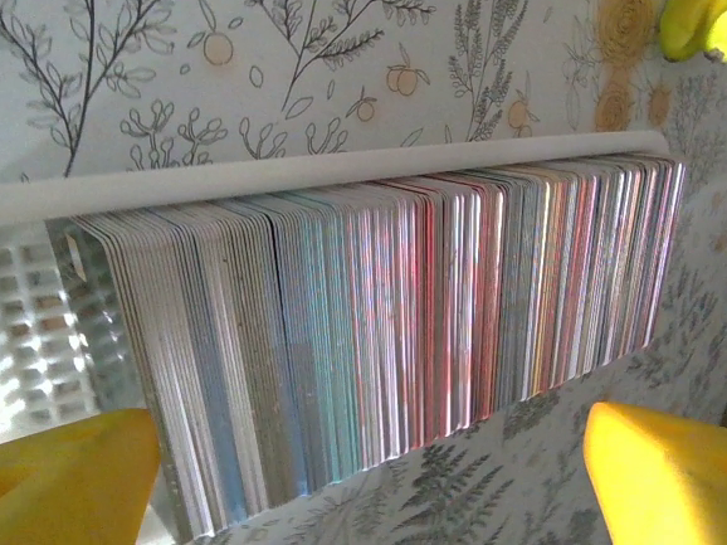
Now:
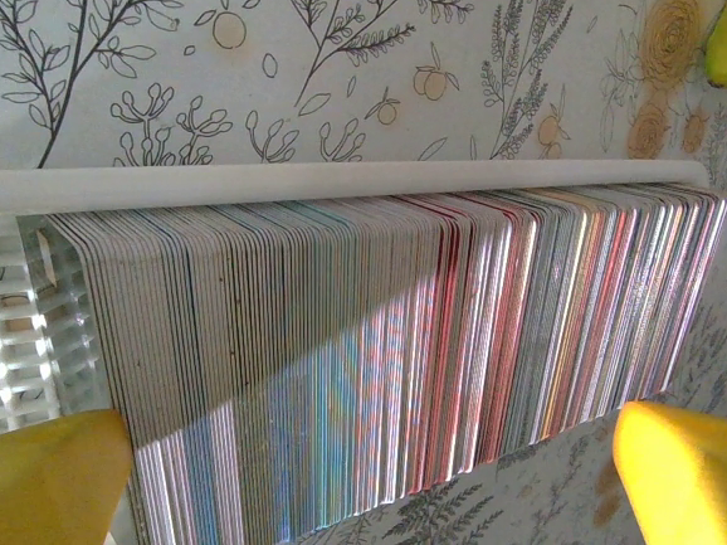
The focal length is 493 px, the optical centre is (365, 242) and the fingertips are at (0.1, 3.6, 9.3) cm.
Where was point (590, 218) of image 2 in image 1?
[553, 187]
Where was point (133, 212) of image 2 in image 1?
[145, 210]
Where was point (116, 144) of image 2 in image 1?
[127, 156]
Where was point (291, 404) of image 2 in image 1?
[296, 368]
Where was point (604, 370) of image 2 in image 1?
[585, 328]
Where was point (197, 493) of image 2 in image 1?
[220, 451]
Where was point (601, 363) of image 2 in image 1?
[581, 321]
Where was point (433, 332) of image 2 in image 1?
[418, 298]
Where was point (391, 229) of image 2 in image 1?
[371, 208]
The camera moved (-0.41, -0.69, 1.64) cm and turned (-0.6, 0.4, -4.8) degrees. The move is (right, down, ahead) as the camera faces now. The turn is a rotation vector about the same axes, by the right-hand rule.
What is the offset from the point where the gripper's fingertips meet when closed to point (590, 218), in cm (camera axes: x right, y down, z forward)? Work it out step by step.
Match in image 1: (553, 187)
Lens distortion: small
Corrected for the turn = (553, 187) rotated by (0.6, -0.4, 4.8) degrees = (553, 198)
Parallax in x = 553 − 590 = -37 px
Pixels from centre = 553 − 365 = 188 px
Depth = (focal length × move right − pixels from centre × move ahead) / parallax = (493 × (-0.41) − 188 × 1.64) / (-37) = (-202.13 − 308.32) / (-37) = -510.45 / (-37) = 13.8 cm
Right of the camera = (x − centre x) × depth / focal length = (590 − 365) × 13.8 / 493 = 6.3 cm
Down from the camera = (y − centre y) × depth / focal length = (218 − 242) × 13.8 / 493 = -0.7 cm
Offset = (right, down, depth) − fingertips = (6.3, -0.7, 13.8) − (0.1, 3.6, 9.3) = (6.2, -4.3, 4.5) cm
Would the fingertips close on that exact spot? no
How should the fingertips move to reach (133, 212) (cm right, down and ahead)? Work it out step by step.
Match in image 1: (145, 210)
Lens distortion: small
Corrected for the turn = (145, 210) rotated by (0.6, -0.4, 4.8) degrees = (144, 186)
Parallax in y = 186 − 212 = -26 px
Pixels from centre = 186 − 242 = -56 px
Depth = (focal length × move down − pixels from centre × move ahead) / parallax = (493 × (-0.69) − (-56) × 1.64) / (-26) = (-340.17 − (-91.84)) / (-26) = -248.33 / (-26) = 9.6 cm
Right of the camera = (x − centre x) × depth / focal length = (133 − 365) × 9.6 / 493 = -4.5 cm
Down from the camera = (y − centre y) × depth / focal length = (212 − 242) × 9.6 / 493 = -0.6 cm
Offset = (right, down, depth) − fingertips = (-4.5, -0.6, 9.6) − (0.1, 3.6, 9.3) = (-4.6, -4.2, 0.3) cm
Would the fingertips close on that exact spot? no
